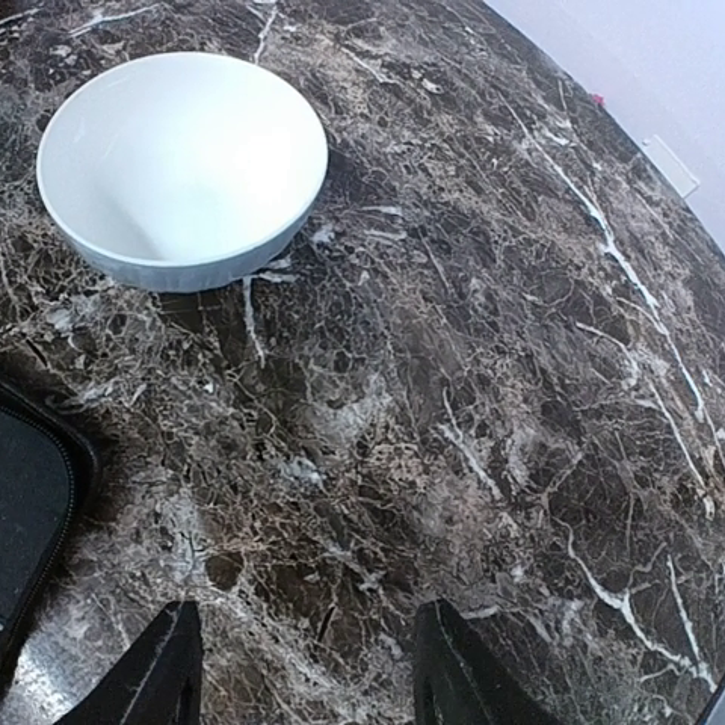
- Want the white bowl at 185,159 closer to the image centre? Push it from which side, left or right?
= left
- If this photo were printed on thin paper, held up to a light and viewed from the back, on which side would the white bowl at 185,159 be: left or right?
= right
